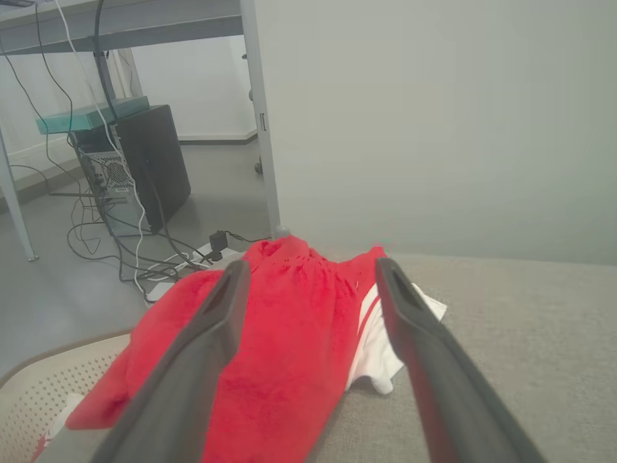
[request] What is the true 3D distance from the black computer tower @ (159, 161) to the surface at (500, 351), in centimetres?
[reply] Somewhere around 149.5 cm.
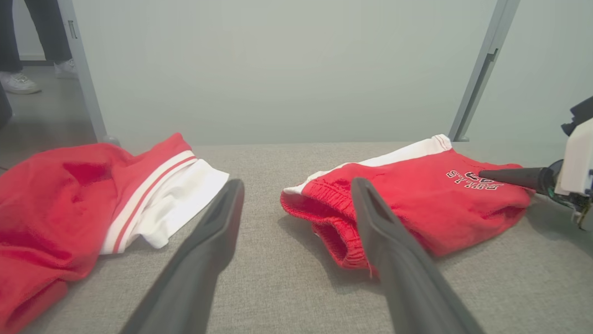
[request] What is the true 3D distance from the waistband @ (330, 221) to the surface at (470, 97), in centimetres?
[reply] Somewhere around 77.6 cm.
